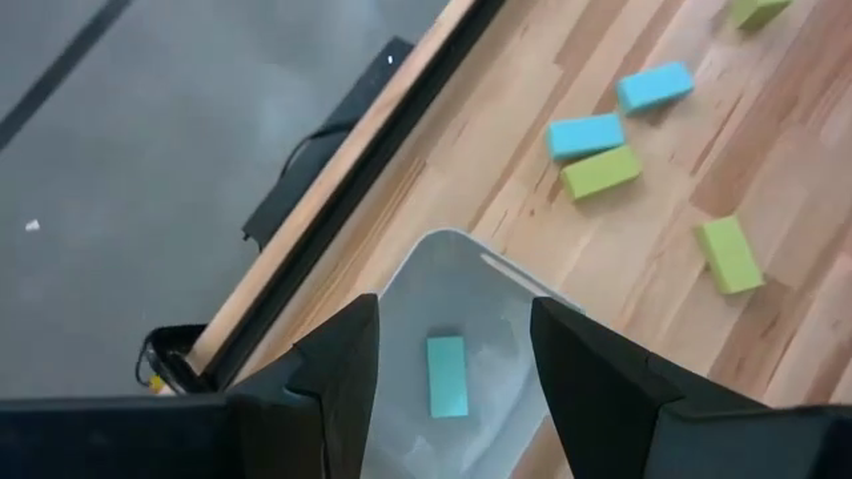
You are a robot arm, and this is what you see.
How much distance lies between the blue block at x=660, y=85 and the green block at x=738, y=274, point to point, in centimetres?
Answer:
Around 17.4 centimetres, point to point.
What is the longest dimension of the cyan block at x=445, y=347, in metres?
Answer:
I'd guess 0.061 metres.
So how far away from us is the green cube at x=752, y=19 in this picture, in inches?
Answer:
Estimated at 15.4 inches.
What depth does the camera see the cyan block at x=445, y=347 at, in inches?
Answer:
13.5 inches.
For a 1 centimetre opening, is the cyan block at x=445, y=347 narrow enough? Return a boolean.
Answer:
False
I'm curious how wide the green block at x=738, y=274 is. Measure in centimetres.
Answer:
roughly 3.4 centimetres
